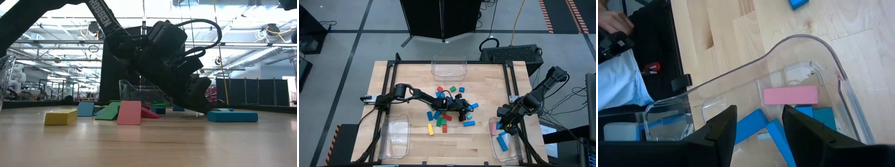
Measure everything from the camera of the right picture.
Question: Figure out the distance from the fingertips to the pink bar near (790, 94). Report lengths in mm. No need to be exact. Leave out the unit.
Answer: 116

